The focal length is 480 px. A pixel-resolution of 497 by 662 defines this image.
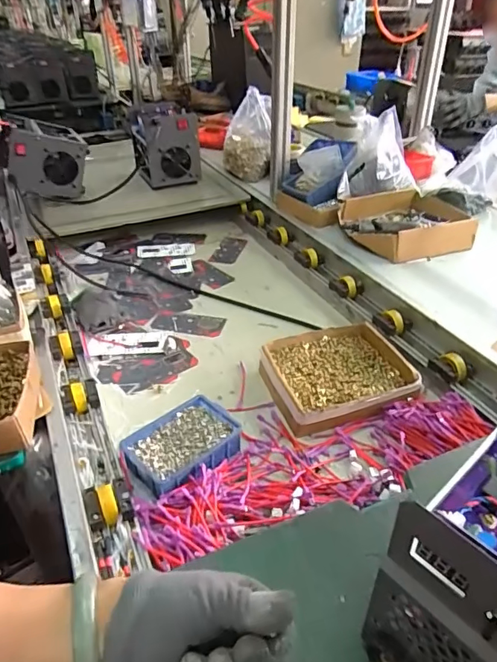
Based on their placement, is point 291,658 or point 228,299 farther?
point 228,299

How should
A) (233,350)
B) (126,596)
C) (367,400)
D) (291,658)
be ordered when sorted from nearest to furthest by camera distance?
(126,596)
(291,658)
(367,400)
(233,350)

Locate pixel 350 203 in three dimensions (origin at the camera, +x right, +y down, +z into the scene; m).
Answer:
(0.246, -0.307, 1.164)

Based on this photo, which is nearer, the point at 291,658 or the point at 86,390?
the point at 291,658

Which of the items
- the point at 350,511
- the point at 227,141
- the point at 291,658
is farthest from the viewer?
the point at 227,141

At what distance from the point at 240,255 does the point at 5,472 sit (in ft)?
2.606

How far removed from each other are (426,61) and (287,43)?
0.502 m

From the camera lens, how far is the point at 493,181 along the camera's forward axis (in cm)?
120.9

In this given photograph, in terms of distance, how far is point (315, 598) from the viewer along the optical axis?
0.450 meters

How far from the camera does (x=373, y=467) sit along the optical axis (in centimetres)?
66.3

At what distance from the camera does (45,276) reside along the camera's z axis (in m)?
1.079

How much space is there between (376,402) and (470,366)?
173mm

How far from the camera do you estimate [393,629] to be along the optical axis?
0.368 meters

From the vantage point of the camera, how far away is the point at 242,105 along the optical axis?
4.939ft

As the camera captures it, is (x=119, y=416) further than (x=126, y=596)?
Yes

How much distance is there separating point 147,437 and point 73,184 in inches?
38.45

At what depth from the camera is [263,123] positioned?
5.091ft

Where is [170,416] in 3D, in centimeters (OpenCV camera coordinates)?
(-11.3, 12.4, 69.7)

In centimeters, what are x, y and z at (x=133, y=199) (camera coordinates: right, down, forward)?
(-32.4, -37.2, 136.3)

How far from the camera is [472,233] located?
103.8 centimetres

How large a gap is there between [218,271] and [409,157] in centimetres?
60.3

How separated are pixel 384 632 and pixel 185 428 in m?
0.383

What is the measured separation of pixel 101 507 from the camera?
573 mm
